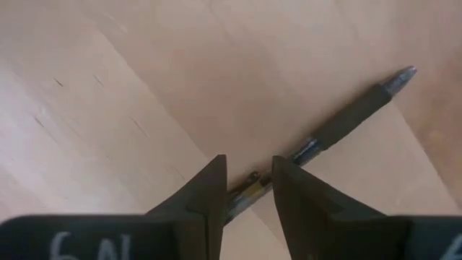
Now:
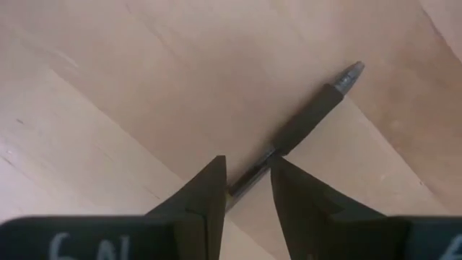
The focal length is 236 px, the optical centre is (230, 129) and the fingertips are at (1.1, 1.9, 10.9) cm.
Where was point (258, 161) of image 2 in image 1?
[298, 151]
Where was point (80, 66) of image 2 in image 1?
[130, 34]
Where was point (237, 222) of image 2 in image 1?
[261, 214]
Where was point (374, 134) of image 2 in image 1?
[411, 141]
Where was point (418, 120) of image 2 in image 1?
[456, 133]
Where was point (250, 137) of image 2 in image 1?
[291, 127]
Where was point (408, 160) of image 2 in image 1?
[440, 172]
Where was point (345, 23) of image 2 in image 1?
[404, 26]
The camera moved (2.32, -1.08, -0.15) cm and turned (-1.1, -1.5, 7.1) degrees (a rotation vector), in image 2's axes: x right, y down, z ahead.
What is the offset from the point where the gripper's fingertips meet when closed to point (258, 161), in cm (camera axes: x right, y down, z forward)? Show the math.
Match in image 1: (298, 151)
Lens distortion: small
Without the rotation = (298, 151) rotated by (1.1, 1.5, -7.1) degrees = (307, 138)
Parallax in x = 307 - 258 = 49 px
Pixels from centre = 307 - 230 = 77 px
Depth = (focal length * move right - pixels from centre * move ahead) / parallax = (236 * 2.32 - 77 * (-0.15)) / 49 = (547.52 - (-11.55)) / 49 = 559.07 / 49 = 11.4 cm
Right of the camera = (x - centre x) * depth / focal length = (258 - 230) * 11.4 / 236 = 1.4 cm
Down from the camera = (y - centre y) * depth / focal length = (161 - 129) * 11.4 / 236 = 1.5 cm
Offset = (right, down, depth) - fingertips = (1.4, 1.5, 11.4) - (1.1, 1.9, 10.9) = (0.3, -0.4, 0.5) cm
Between the fingers? maybe
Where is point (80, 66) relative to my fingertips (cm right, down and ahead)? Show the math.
Match in image 1: (130, 34)
Lens distortion: small
Without the rotation = (130, 34) rotated by (1.1, 1.5, -7.1) degrees = (125, 43)
Parallax in x = 125 - 80 = 45 px
Pixels from centre = 125 - 230 = -105 px
Depth = (focal length * move right - pixels from centre * move ahead) / parallax = (236 * 2.32 - (-105) * (-0.15)) / 45 = (547.52 - 15.75) / 45 = 531.77 / 45 = 11.8 cm
Right of the camera = (x - centre x) * depth / focal length = (80 - 230) * 11.8 / 236 = -7.5 cm
Down from the camera = (y - centre y) * depth / focal length = (66 - 129) * 11.8 / 236 = -3.2 cm
Offset = (right, down, depth) - fingertips = (-7.5, -3.2, 11.8) - (1.1, 1.9, 10.9) = (-8.6, -5.1, 0.9) cm
Between the fingers? no
